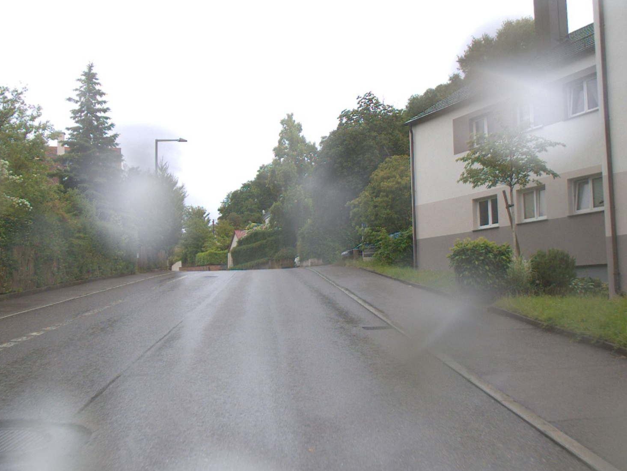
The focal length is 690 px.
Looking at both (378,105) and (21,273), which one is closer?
(21,273)

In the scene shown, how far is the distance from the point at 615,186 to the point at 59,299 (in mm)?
14117

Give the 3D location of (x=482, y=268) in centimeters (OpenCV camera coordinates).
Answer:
(379, 71, 1565)

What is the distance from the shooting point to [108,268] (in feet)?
93.8

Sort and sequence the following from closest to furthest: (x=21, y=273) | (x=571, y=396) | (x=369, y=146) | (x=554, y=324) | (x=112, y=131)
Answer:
1. (x=571, y=396)
2. (x=554, y=324)
3. (x=21, y=273)
4. (x=112, y=131)
5. (x=369, y=146)

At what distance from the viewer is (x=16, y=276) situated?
18452 millimetres

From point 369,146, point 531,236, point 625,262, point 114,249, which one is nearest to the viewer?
point 625,262

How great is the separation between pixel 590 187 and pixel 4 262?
16.5m

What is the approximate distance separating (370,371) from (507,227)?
636 inches

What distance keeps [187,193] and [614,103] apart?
31321 millimetres

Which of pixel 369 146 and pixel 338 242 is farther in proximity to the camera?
pixel 338 242

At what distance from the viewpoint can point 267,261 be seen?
75201 mm

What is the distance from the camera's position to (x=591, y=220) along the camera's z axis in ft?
66.1

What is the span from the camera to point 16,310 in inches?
604

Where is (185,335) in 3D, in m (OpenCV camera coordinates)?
(-2.13, 1.59, 11.48)

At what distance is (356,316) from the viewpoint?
1393 cm

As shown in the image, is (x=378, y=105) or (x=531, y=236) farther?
(x=378, y=105)

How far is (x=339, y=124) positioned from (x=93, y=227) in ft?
69.6

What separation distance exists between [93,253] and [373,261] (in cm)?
1354

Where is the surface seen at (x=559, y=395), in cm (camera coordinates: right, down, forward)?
(233, 145, 660)

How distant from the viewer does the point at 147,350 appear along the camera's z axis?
9.78 meters

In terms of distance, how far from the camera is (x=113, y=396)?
22.5 ft

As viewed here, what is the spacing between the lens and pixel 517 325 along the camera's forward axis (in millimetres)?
11331
